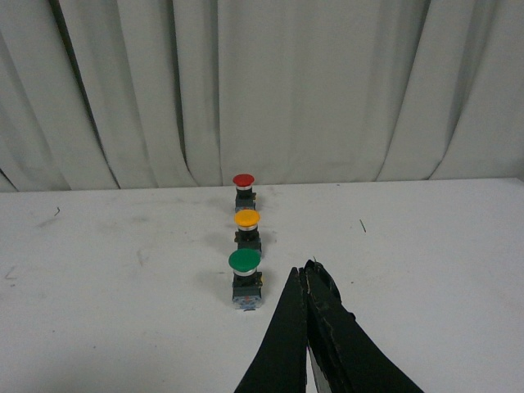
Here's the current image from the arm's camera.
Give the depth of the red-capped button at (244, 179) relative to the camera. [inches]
about 22.9in

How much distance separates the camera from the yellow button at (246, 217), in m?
about 0.476m

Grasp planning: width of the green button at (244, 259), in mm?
about 38mm

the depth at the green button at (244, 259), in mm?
about 397mm

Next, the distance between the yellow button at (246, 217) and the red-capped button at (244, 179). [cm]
about 12.2cm

